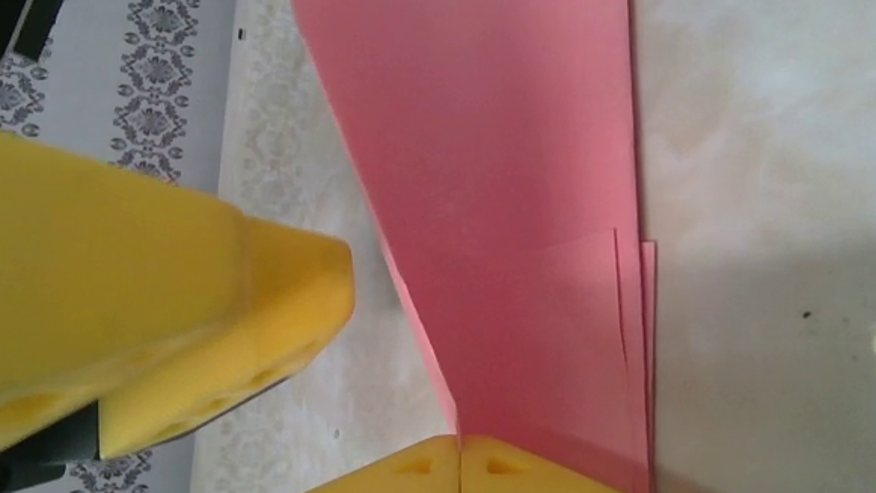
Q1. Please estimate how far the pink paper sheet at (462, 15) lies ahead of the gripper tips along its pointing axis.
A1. ~0.064 meters

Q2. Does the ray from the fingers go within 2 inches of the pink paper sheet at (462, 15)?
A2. no

